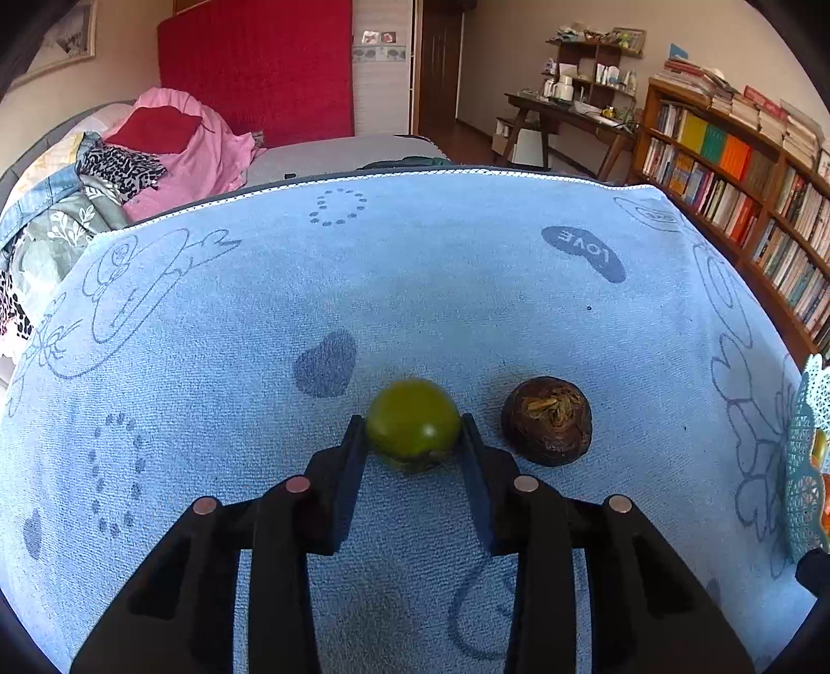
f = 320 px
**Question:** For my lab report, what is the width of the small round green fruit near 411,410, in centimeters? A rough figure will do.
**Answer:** Probably around 3 cm.

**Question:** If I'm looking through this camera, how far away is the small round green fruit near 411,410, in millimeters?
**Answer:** Around 106 mm.

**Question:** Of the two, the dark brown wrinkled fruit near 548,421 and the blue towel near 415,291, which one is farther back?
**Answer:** The blue towel, by depth.

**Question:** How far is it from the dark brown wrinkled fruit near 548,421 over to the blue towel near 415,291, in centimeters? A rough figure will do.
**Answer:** I'd say 10 cm.

